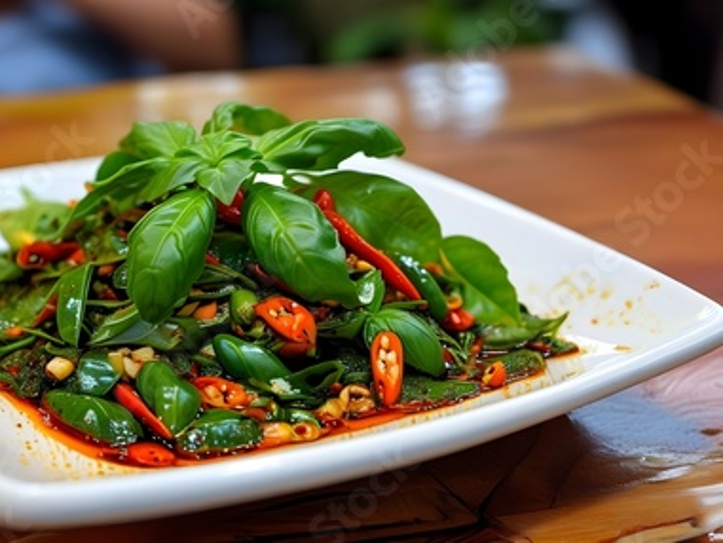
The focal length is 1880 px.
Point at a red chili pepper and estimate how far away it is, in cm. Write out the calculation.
Position in the image: (365, 247)
Opposite edges: (315, 194), (416, 299)
Apparent span = √((416 - 315)² + (299 - 194)²) = 146 px
True span ≈ 4.0 cm
Depth = focal length × true span / apparent span = 1880 × 4.0 / 146 = 51.5 cm
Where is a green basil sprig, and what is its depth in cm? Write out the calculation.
Position in the image: (221, 179)
Opposite edges: (57, 232), (403, 149)
Apparent span = √((403 - 57)² + (232 - 149)²) = 356 px
True span ≈ 9.5 cm
Depth = focal length × true span / apparent span = 1880 × 9.5 / 356 = 50.2 cm
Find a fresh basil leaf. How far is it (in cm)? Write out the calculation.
Position in the image: (327, 143)
Opposite edges: (257, 149), (399, 137)
Apparent span = √((399 - 257)² + (149 - 137)²) = 143 px
True span ≈ 3.8 cm
Depth = focal length × true span / apparent span = 1880 × 3.8 / 143 = 50.0 cm
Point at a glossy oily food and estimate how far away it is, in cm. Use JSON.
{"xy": [238, 297], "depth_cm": 49.4}
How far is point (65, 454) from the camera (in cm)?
45.9
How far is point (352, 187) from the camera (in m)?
0.526
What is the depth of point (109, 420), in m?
0.469
